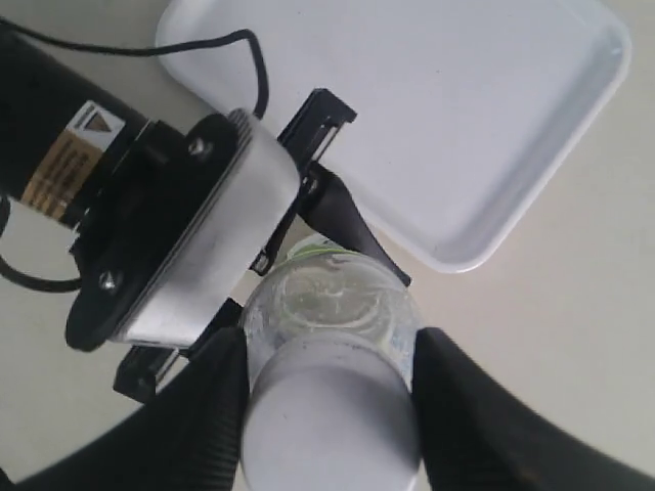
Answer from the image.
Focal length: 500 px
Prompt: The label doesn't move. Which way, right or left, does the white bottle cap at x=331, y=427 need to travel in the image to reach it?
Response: left

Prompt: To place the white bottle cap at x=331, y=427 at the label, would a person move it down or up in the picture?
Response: up

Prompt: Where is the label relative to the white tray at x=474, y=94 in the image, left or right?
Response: left

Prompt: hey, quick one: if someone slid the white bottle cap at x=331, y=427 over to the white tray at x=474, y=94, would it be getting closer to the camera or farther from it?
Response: farther

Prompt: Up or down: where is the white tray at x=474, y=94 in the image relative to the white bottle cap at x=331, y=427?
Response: up

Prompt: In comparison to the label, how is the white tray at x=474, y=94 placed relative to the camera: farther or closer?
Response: farther

